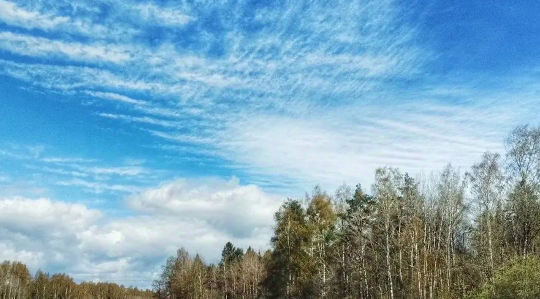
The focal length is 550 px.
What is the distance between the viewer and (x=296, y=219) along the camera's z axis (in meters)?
71.5

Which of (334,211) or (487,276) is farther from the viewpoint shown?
(334,211)

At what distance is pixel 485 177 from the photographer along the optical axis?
57617 mm

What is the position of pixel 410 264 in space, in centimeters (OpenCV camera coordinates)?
(1405, 1152, 5488)

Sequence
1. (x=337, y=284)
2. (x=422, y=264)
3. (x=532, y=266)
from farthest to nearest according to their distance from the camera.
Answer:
(x=337, y=284), (x=422, y=264), (x=532, y=266)

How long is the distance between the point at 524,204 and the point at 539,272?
1082 centimetres

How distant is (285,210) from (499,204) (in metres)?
26.9

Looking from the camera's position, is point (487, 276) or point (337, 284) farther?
point (337, 284)

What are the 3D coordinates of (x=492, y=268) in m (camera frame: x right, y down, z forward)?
(20.35, 10.91, 50.32)

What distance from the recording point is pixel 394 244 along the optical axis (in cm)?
5805

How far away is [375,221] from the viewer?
6239cm

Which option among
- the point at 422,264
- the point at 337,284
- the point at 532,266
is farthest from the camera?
the point at 337,284

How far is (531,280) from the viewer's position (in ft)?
142

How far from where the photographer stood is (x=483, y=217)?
2313 inches

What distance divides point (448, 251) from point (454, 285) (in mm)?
3362

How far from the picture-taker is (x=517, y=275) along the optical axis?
44.1 metres

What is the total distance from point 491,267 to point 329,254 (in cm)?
2265

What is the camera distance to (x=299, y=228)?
2716 inches

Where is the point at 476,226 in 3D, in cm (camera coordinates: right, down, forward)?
(2270, 847, 6060)

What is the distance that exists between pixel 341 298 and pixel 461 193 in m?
17.5

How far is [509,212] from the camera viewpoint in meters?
55.9

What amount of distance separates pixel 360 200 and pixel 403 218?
697cm

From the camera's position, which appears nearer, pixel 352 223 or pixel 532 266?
pixel 532 266
